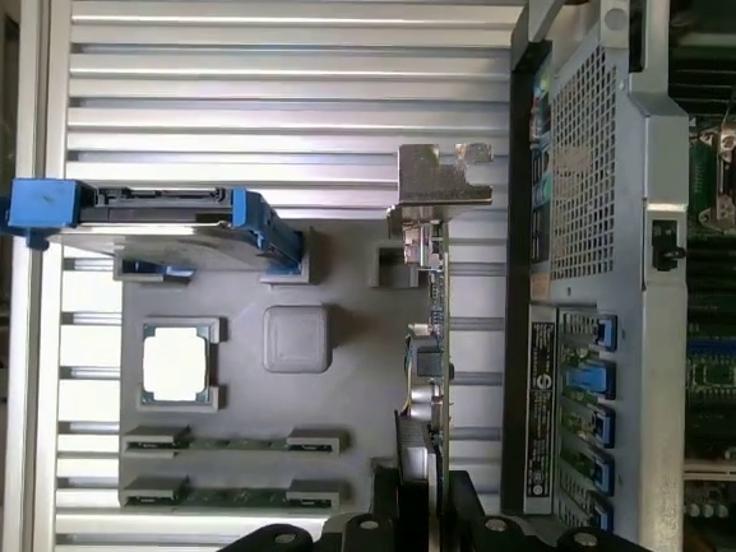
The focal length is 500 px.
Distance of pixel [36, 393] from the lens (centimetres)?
37.1 centimetres.
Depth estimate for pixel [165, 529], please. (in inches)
14.1 inches.
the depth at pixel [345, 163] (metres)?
0.370 metres.
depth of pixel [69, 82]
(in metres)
0.383 metres.
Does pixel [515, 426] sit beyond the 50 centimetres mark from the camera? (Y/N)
N.
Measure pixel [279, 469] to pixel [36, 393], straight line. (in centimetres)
19.1 centimetres.
